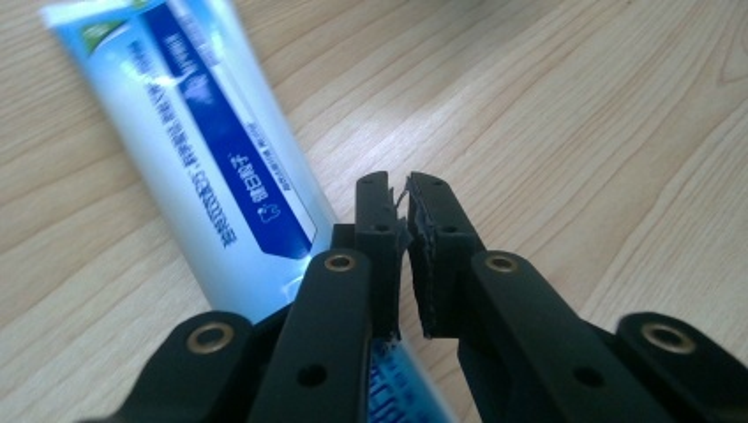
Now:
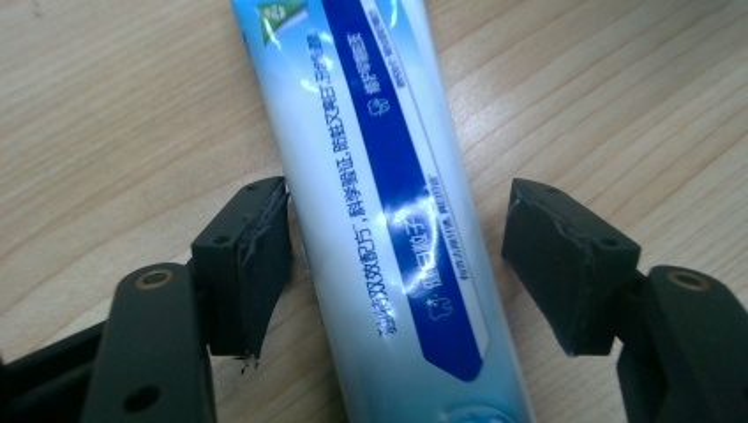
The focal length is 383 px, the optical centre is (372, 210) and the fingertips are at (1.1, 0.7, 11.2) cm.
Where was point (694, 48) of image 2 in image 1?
[473, 43]
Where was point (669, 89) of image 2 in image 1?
[458, 72]
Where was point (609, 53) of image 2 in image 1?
[412, 48]
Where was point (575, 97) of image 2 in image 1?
[389, 81]
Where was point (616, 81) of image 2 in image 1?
[419, 68]
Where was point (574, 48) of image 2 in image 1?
[384, 45]
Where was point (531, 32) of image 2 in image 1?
[350, 35]
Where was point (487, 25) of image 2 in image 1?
[313, 31]
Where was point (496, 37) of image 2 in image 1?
[321, 40]
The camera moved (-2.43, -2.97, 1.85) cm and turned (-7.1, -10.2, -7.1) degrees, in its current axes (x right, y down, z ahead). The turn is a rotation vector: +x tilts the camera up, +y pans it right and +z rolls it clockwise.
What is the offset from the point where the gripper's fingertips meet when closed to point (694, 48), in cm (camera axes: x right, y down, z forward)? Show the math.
Match in image 1: (473, 43)
Lens distortion: small
Corrected for the turn = (473, 43) rotated by (7.1, 10.2, 7.1) degrees = (587, -12)
Parallax in x = 587 - 694 = -107 px
Pixels from centre = 587 - 372 = 215 px
Depth = (focal length * move right - pixels from centre * move ahead) / parallax = (383 * (-2.43) - 215 * 1.85) / (-107) = (-930.69 - 397.75) / (-107) = -1328.44 / (-107) = 12.4 cm
Right of the camera = (x - centre x) * depth / focal length = (694 - 372) * 12.4 / 383 = 10.4 cm
Down from the camera = (y - centre y) * depth / focal length = (48 - 210) * 12.4 / 383 = -5.2 cm
Offset = (right, down, depth) - fingertips = (10.4, -5.2, 12.4) - (1.1, 0.7, 11.2) = (9.3, -5.9, 1.2) cm
Between the fingers? no
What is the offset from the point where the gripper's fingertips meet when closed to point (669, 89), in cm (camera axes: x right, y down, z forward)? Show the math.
Match in image 1: (458, 72)
Lens distortion: small
Corrected for the turn = (458, 72) rotated by (7.1, 10.2, 7.1) degrees = (563, 22)
Parallax in x = 563 - 669 = -106 px
Pixels from centre = 563 - 372 = 191 px
Depth = (focal length * move right - pixels from centre * move ahead) / parallax = (383 * (-2.43) - 191 * 1.85) / (-106) = (-930.69 - 353.35) / (-106) = -1284.04 / (-106) = 12.1 cm
Right of the camera = (x - centre x) * depth / focal length = (669 - 372) * 12.1 / 383 = 9.4 cm
Down from the camera = (y - centre y) * depth / focal length = (89 - 210) * 12.1 / 383 = -3.8 cm
Offset = (right, down, depth) - fingertips = (9.4, -3.8, 12.1) - (1.1, 0.7, 11.2) = (8.3, -4.5, 0.9) cm
Between the fingers? no
